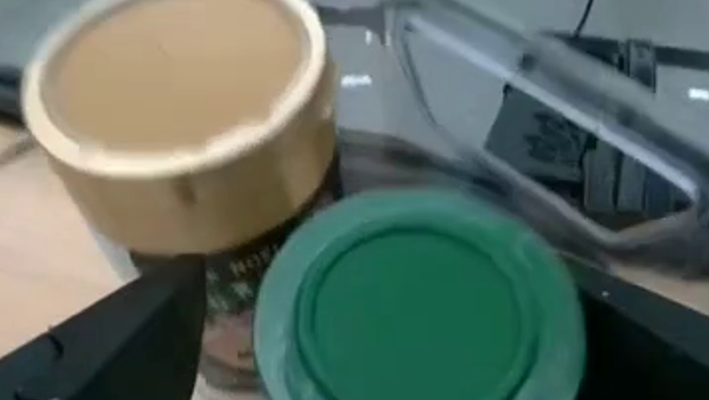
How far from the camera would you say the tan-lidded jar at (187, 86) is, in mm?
113mm.
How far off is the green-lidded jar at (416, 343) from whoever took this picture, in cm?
8.4cm.
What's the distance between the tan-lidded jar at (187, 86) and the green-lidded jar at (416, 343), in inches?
2.4in.
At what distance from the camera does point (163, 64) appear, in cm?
11.7cm.
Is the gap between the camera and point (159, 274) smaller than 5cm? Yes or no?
No.
